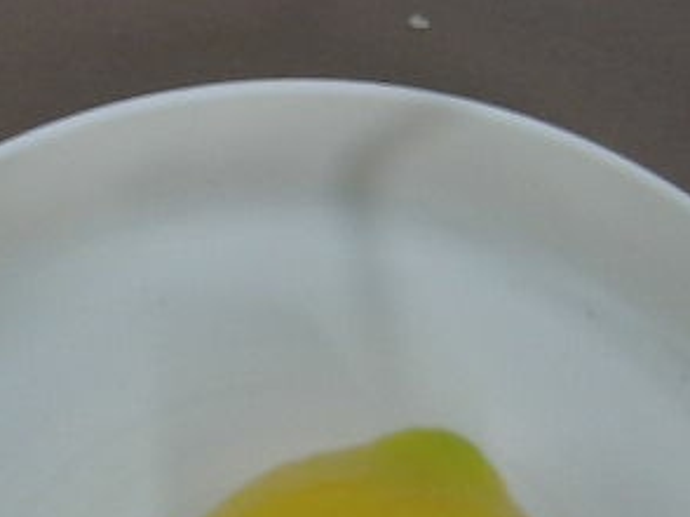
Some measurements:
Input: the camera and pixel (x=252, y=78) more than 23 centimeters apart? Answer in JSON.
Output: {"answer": false}
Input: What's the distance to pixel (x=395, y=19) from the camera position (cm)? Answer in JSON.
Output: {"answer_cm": 16.4}
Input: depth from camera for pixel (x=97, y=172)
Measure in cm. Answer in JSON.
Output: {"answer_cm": 14.9}
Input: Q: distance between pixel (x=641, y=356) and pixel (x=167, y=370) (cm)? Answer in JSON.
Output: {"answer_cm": 6.8}
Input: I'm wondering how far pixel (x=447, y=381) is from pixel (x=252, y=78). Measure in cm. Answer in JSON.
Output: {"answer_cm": 5.3}
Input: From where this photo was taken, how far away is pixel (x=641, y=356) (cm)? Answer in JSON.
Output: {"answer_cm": 16.1}
